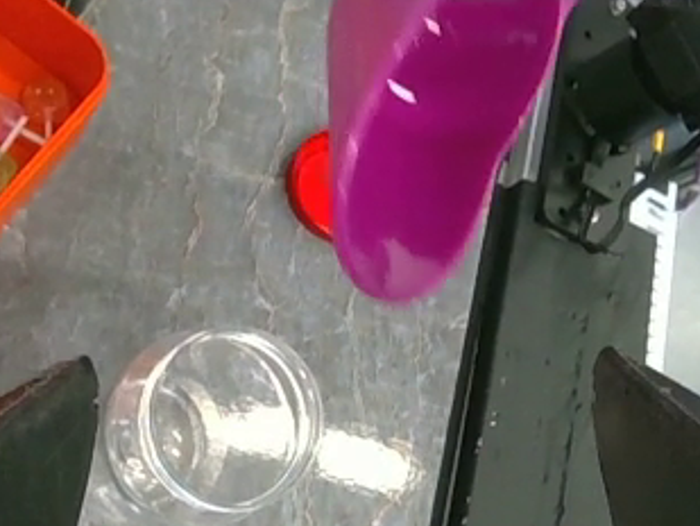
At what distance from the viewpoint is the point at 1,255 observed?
400 mm

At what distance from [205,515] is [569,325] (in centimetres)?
30.9

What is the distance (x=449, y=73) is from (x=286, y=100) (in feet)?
0.945

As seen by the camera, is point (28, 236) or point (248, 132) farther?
point (248, 132)

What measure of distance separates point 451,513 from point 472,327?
0.107m

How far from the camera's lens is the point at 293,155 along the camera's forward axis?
48.4 centimetres

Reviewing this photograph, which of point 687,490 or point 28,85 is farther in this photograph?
point 28,85

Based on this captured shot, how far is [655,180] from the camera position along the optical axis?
604 mm

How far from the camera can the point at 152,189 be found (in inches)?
17.41

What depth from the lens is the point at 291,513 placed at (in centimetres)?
43.3

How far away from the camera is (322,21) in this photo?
519 millimetres

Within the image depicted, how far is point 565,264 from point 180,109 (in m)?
0.255

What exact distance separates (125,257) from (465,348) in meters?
0.202

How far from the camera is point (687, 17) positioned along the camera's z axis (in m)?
0.476

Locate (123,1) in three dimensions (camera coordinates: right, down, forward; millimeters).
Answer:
(-118, -136, 461)

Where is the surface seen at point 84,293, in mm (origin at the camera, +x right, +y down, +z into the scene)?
(-123, 14, 413)

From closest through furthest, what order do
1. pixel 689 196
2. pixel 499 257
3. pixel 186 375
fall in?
pixel 186 375
pixel 499 257
pixel 689 196

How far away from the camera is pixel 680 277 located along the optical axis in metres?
0.604

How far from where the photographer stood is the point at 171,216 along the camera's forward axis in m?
0.443

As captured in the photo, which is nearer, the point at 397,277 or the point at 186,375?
the point at 397,277

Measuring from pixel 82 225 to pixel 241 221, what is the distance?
0.265ft

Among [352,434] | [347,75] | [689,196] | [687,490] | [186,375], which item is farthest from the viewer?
[689,196]

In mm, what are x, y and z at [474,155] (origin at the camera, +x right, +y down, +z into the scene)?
(30, -26, 213)
